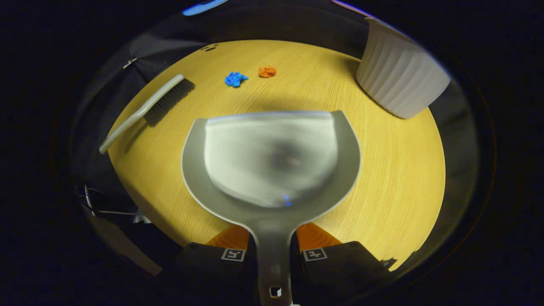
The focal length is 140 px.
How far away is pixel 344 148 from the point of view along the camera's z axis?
0.153 meters

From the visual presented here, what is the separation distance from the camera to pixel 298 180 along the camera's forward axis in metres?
0.160

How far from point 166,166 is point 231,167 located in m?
0.131

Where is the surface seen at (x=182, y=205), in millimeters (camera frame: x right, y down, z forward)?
(-135, 83, 159)

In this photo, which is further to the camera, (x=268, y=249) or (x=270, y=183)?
(x=270, y=183)

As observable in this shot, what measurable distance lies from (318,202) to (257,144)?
0.357ft

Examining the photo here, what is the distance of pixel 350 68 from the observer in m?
0.266

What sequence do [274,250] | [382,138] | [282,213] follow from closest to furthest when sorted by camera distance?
1. [274,250]
2. [282,213]
3. [382,138]

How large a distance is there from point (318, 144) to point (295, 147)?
0.102 ft

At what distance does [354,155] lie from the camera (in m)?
0.136

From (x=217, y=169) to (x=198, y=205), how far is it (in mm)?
67

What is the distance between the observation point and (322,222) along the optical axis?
146mm

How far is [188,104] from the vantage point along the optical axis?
226 mm

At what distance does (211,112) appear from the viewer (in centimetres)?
21.4

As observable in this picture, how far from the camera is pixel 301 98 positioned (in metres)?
0.218

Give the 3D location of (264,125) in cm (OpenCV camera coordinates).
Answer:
(-1.1, -4.8, 17.8)

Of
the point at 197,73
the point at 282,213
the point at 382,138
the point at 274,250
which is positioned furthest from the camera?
the point at 197,73

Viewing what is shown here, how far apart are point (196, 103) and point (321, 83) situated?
0.859ft

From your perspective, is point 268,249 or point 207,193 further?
point 207,193

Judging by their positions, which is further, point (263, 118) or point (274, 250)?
point (263, 118)

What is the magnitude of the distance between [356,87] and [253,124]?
26.4 cm

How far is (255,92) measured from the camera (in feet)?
0.744

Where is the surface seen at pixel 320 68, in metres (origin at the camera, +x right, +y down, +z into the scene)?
(0.120, -0.252, 0.259)
